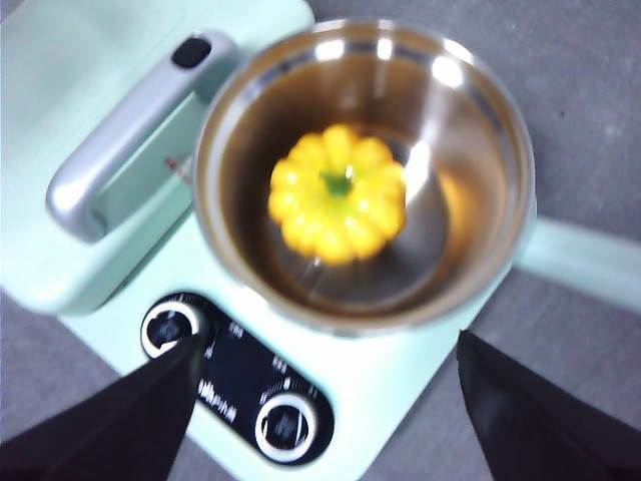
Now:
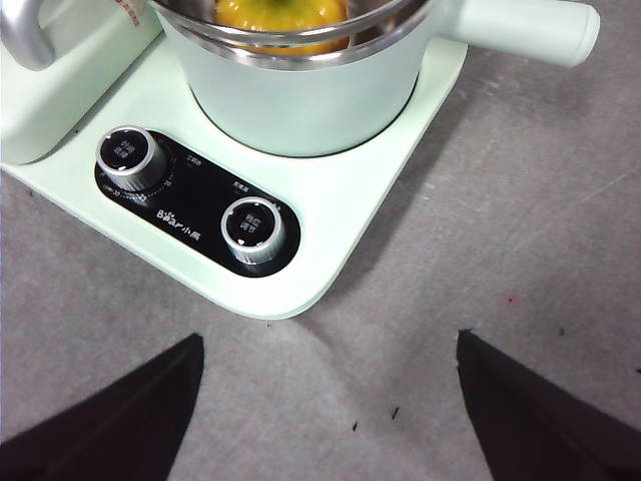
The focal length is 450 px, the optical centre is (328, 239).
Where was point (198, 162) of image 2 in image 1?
[240, 334]
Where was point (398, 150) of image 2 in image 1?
[443, 342]
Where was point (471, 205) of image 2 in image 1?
hidden
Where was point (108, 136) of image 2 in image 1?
[155, 313]
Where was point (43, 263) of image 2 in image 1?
[91, 381]
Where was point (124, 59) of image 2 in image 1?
[176, 214]
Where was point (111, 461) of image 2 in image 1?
on the gripper
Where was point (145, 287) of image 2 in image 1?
hidden
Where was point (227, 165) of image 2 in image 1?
[267, 341]
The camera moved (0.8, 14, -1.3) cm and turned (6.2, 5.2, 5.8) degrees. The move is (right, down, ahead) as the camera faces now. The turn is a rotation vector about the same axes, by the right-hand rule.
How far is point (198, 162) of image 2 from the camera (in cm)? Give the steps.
Same point in image 1: (240, 334)
Lens distortion: small
Corrected for the turn = (240, 334) rotated by (-6.2, -5.2, -5.8) degrees = (207, 400)
Disparity in y = 400 - 162 = 238 px
Pixels from centre = 400 - 239 = 161 px
Depth = (focal length · move down - pixels from centre · move ahead) / disparity = (450 · 14 - 161 · (-1.3)) / 238 = (6300 - (-209.3)) / 238 = 6509.3 / 238 = 27.4 cm
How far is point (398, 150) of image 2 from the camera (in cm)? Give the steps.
Same point in image 1: (443, 342)
Lens distortion: small
Corrected for the turn = (443, 342) rotated by (-6.2, -5.2, -5.8) degrees = (415, 382)
Disparity in y = 382 - 150 = 232 px
Pixels from centre = 382 - 239 = 143 px
Depth = (focal length · move down - pixels from centre · move ahead) / disparity = (450 · 14 - 143 · (-1.3)) / 232 = (6300 - (-185.9)) / 232 = 6485.9 / 232 = 28.0 cm
